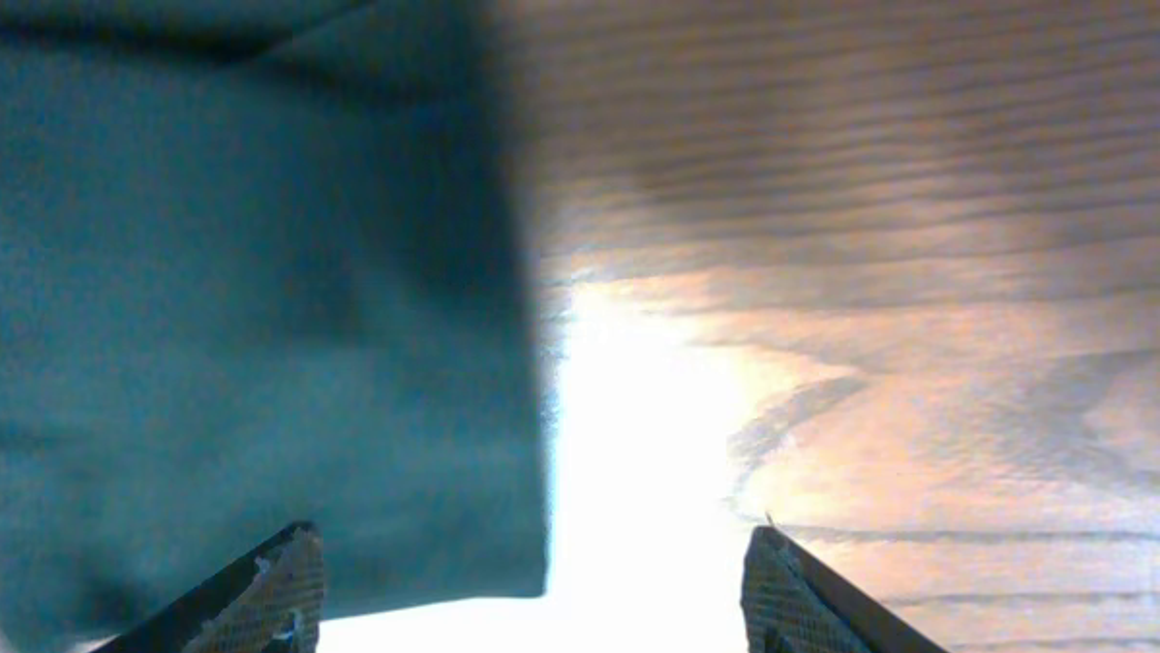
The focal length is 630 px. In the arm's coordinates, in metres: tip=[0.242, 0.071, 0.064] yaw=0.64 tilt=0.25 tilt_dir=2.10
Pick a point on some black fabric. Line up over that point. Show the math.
Black fabric: pixel (227, 357)
Spot straight below the gripper: (527, 422)
Gap right in the picture ≈ -0.079 m
Gap up in the picture ≈ 0.018 m
Picture right, in the arm's axes = (cos(yaw), sin(yaw)) = (cos(0.64), sin(0.64)) = (0.802, 0.597)
Picture up, in the arm's axes = (-sin(yaw), cos(yaw)) = (-0.597, 0.802)
Move = gap right × picture right + gap up × picture up = -0.079 × (0.802, 0.597) + 0.018 × (-0.597, 0.802) = (-0.074, -0.033) m
Goal = tip + move = (0.242, 0.071) + (-0.074, -0.033) = (0.168, 0.038) m
Distance to move = √((-0.074)² + (-0.033)²) = 0.081 m
Lined up before the move (within 0.02 m)? 0.081 ≥ 0.02, so no
